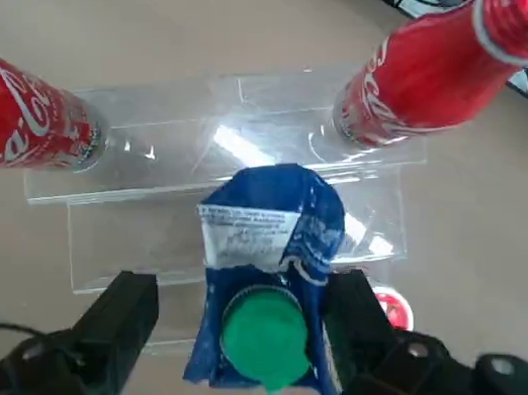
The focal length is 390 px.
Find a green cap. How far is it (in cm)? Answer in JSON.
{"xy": [263, 338], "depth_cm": 13.8}
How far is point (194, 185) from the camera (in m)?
0.276
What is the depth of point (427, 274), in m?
0.426
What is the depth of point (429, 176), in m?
0.432
